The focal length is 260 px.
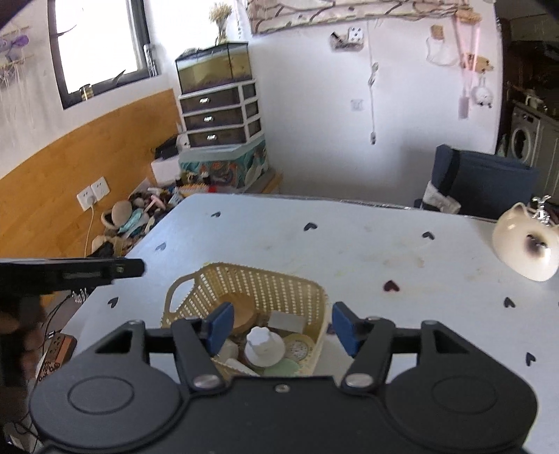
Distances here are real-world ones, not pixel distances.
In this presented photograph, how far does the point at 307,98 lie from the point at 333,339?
42.38 inches

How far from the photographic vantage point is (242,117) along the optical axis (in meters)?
1.018

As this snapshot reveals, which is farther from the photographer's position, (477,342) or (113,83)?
(113,83)

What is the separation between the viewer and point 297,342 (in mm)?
329

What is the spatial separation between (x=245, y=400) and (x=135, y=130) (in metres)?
1.407

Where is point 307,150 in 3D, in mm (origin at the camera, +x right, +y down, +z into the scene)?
(110, -461, 1237)

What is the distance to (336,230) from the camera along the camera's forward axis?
53.8 cm

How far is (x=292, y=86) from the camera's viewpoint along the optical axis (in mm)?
1046

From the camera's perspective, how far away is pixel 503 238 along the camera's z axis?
0.380m

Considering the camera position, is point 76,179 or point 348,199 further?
point 348,199

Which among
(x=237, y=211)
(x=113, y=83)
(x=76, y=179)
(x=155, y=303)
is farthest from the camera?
(x=113, y=83)

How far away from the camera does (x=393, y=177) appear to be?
1149 mm

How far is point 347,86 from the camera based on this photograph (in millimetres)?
966

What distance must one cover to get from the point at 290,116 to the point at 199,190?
55.9 centimetres

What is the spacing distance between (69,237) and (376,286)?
1.158m

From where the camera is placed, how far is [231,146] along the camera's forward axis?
109.1 cm

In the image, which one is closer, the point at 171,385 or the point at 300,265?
the point at 171,385

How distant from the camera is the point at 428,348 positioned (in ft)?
0.223

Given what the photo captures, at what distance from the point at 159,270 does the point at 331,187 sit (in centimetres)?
100.9

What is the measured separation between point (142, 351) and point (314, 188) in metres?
1.340

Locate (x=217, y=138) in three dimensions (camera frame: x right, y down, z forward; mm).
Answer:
(-309, -481, 1098)

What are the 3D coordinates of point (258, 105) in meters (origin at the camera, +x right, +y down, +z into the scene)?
(-0.129, -0.670, 1.137)

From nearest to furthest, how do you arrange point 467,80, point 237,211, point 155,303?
point 155,303
point 237,211
point 467,80
